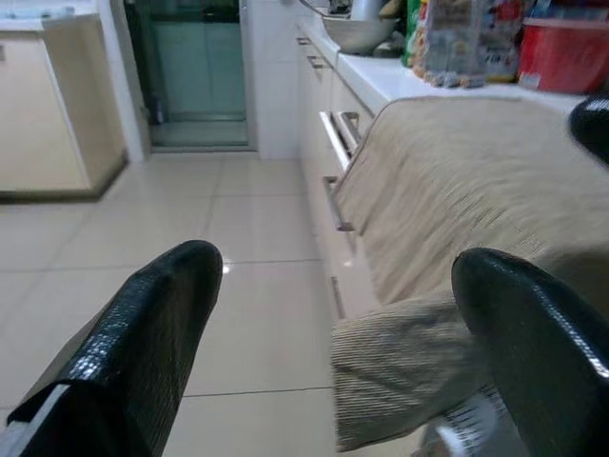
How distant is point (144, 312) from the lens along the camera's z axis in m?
0.065

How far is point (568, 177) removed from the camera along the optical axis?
25.9cm

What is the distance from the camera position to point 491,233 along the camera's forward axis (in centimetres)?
23.6

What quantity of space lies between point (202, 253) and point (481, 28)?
589mm

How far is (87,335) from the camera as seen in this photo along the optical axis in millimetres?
60

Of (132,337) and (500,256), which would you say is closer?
(132,337)

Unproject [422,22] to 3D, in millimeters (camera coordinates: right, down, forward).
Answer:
(169, -303, 562)

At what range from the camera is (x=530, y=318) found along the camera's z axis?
7.2 cm

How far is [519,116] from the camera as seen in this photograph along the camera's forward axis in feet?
1.326

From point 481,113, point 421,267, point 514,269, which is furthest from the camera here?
point 481,113

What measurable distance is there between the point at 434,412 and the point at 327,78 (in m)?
0.831

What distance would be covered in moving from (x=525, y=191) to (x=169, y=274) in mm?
235

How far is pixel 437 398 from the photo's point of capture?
0.214 metres

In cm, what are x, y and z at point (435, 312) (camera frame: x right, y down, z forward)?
(7.0, 4.7, 21.0)

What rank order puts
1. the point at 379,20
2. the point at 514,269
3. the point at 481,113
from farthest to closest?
the point at 379,20 > the point at 481,113 > the point at 514,269

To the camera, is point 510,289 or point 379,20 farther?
point 379,20

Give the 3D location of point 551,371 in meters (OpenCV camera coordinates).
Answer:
(0.042, 0.025, 0.066)

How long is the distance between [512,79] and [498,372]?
0.601 meters

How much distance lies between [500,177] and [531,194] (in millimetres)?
27

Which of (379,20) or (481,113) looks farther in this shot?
(379,20)

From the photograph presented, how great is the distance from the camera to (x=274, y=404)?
2.802ft

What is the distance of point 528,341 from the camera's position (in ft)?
0.237

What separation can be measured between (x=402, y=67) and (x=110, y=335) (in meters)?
0.702
